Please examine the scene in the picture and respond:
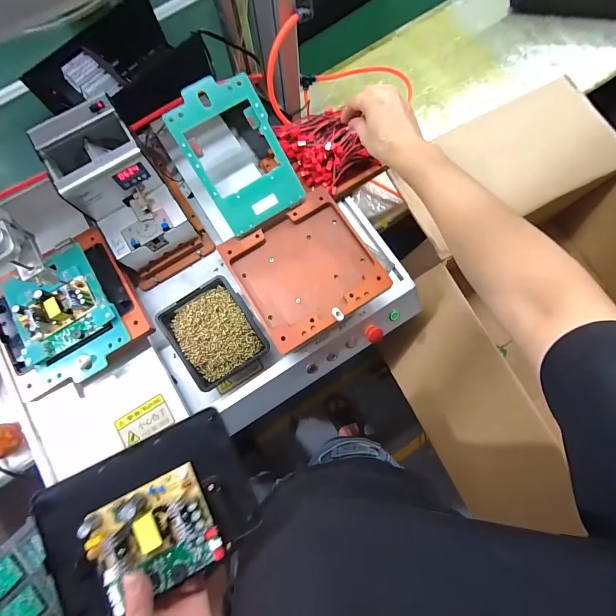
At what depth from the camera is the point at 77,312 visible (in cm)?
46.8

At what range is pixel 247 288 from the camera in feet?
1.64

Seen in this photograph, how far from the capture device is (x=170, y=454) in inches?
12.53

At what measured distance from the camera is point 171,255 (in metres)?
0.55

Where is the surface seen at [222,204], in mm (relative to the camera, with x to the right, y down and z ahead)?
(-127, -153, 477)

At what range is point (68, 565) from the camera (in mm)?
288

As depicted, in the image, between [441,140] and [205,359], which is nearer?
[205,359]

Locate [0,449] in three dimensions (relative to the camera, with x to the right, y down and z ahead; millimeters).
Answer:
(-575, 264, 603)

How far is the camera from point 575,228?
810 mm

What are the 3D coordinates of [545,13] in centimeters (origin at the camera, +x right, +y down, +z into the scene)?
(62.3, -77.3, 84.6)

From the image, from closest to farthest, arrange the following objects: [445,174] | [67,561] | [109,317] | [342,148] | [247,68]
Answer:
[67,561] → [445,174] → [109,317] → [342,148] → [247,68]

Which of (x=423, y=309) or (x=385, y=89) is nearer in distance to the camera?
(x=385, y=89)

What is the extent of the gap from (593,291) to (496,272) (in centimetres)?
7.9

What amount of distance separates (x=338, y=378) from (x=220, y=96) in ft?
3.72

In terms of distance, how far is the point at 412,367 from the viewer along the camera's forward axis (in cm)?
67.4

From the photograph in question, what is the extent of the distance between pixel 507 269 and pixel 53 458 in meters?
0.69

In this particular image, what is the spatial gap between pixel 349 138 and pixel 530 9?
0.76 m

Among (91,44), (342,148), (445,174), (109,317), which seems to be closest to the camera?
(445,174)

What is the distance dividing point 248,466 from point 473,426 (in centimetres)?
91.5

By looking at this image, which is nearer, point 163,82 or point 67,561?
point 67,561

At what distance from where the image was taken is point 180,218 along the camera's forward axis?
49.7 cm

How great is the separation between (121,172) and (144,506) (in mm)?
418

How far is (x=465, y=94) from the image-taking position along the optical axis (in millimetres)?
797
